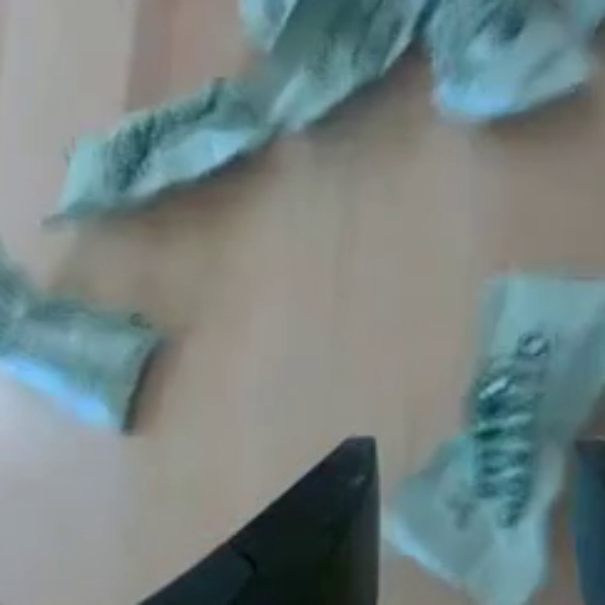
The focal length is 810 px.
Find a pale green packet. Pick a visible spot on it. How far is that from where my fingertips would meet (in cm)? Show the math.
Where the fingertips would meet: at (478, 474), depth ~ 11.0 cm
Pale green packet: at (73, 347), depth ~ 17.2 cm
Ahead = object depth - fingertip depth = 17.2 - 11.0 = 6.2 cm
Right of the fingertips ~ -8.1 cm
Down from the fingertips ~ -1.6 cm
Distance = sqrt(ahead**2 + right**2 + down**2) = sqrt(6.2**2 + (-8.1)**2 + (-1.6)**2) = 10.3 cm
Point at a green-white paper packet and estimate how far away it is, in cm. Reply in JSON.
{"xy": [504, 38], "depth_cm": 14.7}
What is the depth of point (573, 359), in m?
0.13
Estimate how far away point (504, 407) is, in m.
0.14
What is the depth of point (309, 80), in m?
0.17
